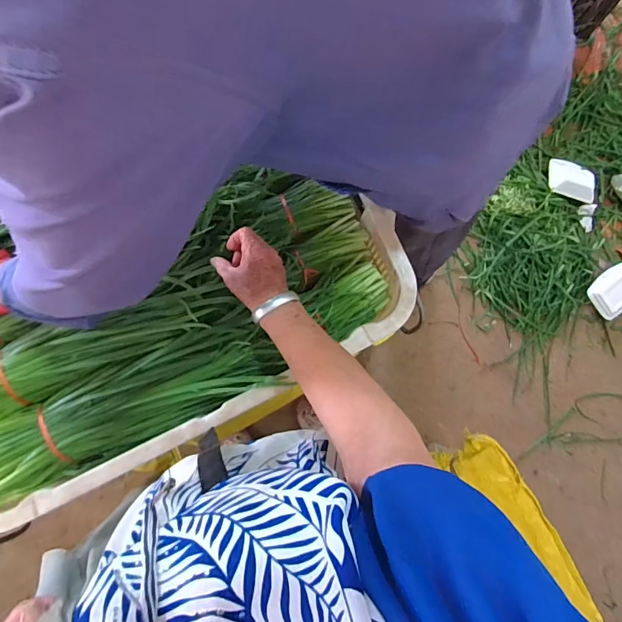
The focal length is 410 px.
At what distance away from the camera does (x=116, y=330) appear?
576 millimetres

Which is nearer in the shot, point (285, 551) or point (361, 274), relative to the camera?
point (285, 551)

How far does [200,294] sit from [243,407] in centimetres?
16.1

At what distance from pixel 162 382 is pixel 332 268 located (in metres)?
0.284

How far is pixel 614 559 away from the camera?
113.5 cm

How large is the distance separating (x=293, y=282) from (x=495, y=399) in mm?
885

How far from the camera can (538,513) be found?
0.843 m

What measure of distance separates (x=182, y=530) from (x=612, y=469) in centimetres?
131.2

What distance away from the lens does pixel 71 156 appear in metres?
0.197

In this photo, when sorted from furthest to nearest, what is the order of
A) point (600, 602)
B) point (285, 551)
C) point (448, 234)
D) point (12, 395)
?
point (600, 602) → point (448, 234) → point (12, 395) → point (285, 551)

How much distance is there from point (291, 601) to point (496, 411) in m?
1.124

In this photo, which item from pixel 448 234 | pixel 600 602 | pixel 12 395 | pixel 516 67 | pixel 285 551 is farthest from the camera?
pixel 600 602

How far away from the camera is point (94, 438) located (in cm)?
58.1

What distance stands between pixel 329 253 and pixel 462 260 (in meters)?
0.763

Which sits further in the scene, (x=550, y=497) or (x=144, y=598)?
(x=550, y=497)

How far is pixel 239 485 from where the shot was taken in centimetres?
34.1

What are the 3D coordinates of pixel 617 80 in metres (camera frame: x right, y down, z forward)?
(1.028, -0.774, 1.242)

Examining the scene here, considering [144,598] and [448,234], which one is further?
[448,234]

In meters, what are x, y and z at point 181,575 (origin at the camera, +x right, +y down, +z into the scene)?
(-0.083, 0.172, 0.292)

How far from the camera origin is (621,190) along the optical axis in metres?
1.170

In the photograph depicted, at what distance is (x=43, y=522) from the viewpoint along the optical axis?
3.975 ft

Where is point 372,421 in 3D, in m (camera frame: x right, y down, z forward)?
(0.059, 0.102, 0.387)

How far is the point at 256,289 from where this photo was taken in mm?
499
